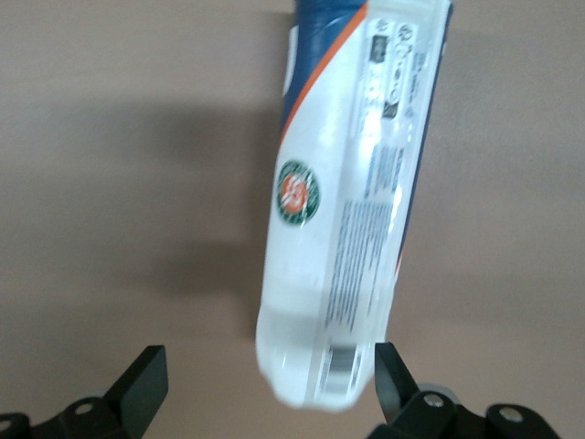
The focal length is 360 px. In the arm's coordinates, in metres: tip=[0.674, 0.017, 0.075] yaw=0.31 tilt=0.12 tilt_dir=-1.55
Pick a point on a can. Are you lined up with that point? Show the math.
Can: pixel (343, 201)
Going straight down, the gripper lands at: (272, 340)
Gap right in the picture ≈ 0.030 m
Gap up in the picture ≈ 0.069 m
Picture right, in the arm's axes = (cos(yaw), sin(yaw)) = (cos(0.31), sin(0.31)) = (0.952, 0.305)
Picture up, in the arm's axes = (-sin(yaw), cos(yaw)) = (-0.305, 0.952)
Move = gap right × picture right + gap up × picture up = 0.030 × (0.952, 0.305) + 0.069 × (-0.305, 0.952) = (0.008, 0.075) m
Target = tip + move = (0.674, 0.017) + (0.008, 0.075) = (0.682, 0.092) m
Length of the move = √(0.008² + 0.075²) = 0.075 m
Lined up (within 0.02 m)? 0.075 ≥ 0.02, so no
